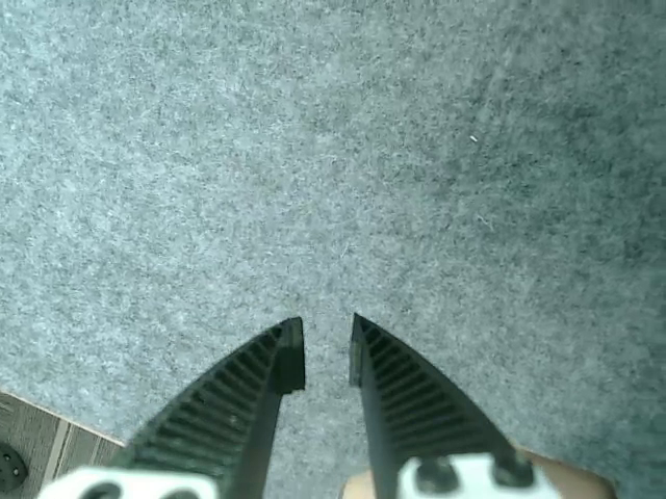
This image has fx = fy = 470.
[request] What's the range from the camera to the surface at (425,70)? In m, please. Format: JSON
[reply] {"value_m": 0.206}
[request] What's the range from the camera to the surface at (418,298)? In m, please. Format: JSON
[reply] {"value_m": 0.224}
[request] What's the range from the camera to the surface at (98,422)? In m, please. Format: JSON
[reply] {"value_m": 0.262}
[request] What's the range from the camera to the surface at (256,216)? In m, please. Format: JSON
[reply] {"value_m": 0.229}
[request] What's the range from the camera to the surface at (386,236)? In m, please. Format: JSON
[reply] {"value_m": 0.221}
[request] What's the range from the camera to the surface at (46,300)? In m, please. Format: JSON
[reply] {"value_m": 0.253}
